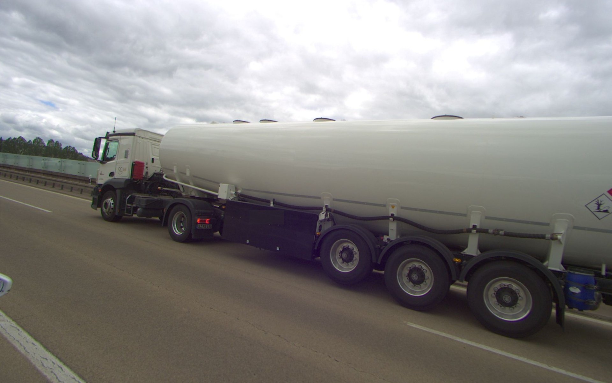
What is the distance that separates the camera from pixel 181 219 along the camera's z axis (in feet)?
27.3

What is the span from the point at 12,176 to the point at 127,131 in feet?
78.9

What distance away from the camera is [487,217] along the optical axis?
4.91 meters

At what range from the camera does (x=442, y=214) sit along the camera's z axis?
5.26 meters

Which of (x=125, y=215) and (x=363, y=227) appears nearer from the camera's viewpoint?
(x=363, y=227)

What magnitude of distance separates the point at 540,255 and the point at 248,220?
18.0ft

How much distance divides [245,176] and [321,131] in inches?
85.2

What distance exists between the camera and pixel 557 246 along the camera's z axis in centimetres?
468

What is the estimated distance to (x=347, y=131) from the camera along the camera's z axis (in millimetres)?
6370

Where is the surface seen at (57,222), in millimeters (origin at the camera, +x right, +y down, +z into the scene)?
(-7041, 621, 8877)

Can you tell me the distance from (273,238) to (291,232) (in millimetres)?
439

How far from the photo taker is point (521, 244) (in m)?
4.95

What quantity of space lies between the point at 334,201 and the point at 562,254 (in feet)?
12.1

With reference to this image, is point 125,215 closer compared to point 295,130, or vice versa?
point 295,130

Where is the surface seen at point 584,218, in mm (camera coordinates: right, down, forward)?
(3815, 237, 4339)

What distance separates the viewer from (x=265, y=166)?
7.14 meters

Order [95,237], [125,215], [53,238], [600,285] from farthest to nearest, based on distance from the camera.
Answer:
[125,215]
[95,237]
[53,238]
[600,285]

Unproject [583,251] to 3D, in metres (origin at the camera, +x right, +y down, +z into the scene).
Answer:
(3.88, 0.69, 4.42)

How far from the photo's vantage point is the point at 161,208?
9.42 metres

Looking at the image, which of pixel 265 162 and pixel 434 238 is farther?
pixel 265 162

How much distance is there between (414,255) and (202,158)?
582 centimetres

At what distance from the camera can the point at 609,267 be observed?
15.2ft

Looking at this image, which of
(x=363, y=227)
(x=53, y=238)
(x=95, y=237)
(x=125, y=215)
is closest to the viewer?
(x=363, y=227)
